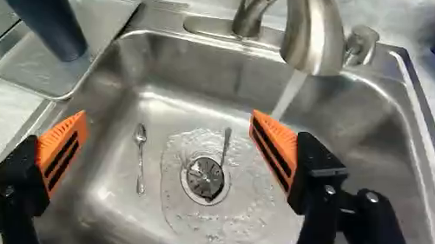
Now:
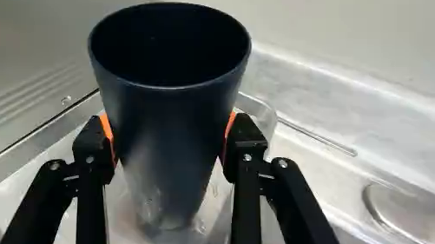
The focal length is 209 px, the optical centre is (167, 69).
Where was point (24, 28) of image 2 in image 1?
out of view
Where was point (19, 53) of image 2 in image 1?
out of view
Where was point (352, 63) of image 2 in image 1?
out of view
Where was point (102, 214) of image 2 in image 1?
on the gripper
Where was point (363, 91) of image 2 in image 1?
out of view
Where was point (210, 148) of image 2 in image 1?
moved
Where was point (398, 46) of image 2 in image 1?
out of view
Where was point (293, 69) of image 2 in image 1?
out of view
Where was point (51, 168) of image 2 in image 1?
on the gripper
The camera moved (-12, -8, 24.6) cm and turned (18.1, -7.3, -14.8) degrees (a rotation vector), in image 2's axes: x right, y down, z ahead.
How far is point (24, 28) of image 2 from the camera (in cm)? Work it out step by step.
Match in image 1: out of view, so can't triangulate
Depth ≈ 19.7 cm
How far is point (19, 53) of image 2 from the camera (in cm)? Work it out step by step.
Match in image 1: out of view, so can't triangulate
Depth ≈ 20.2 cm
